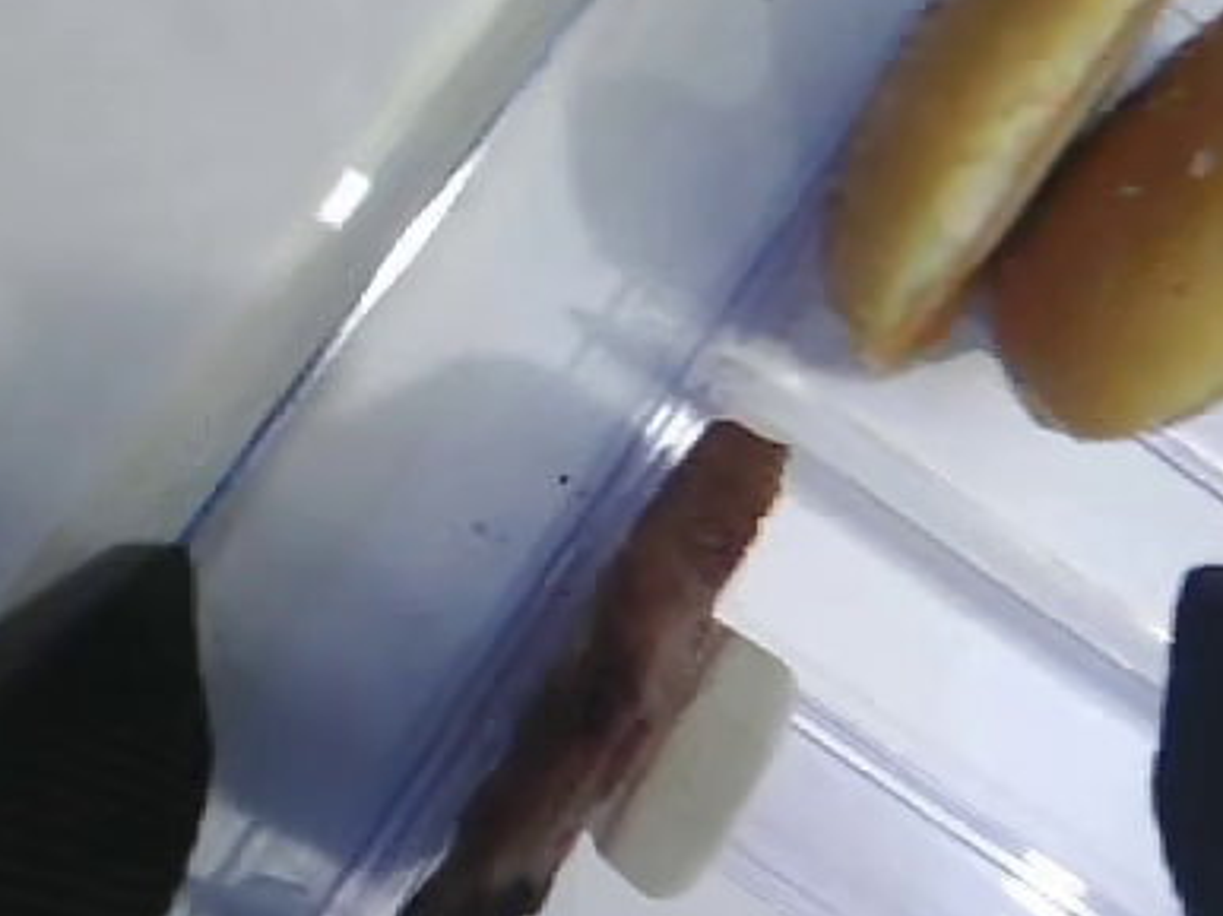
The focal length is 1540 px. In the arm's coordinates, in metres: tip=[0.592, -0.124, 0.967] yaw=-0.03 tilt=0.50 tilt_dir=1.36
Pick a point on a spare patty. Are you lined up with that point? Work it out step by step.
Spare patty: pixel (606, 714)
Where the gripper would land: (639, 577)
Offset right in the image ≈ -0.004 m
Offset up in the image ≈ -0.016 m
Image right, in the arm's axes = (cos(yaw), sin(yaw)) = (cos(-0.03), sin(-0.03)) = (1.000, -0.030)
Image up, in the arm's axes = (-sin(yaw), cos(yaw)) = (0.030, 1.000)
Move = offset right × image right + offset up × image up = -0.004 × (1.000, -0.030) + (-0.016) × (0.030, 1.000) = (-0.004, -0.016) m
Goal = tip + move = (0.592, -0.124) + (-0.004, -0.016) = (0.588, -0.140) m
Length of the move = √((-0.004)² + (-0.016)²) = 0.016 m
Lined up (within 0.02 m)? 0.016 < 0.02, so yes
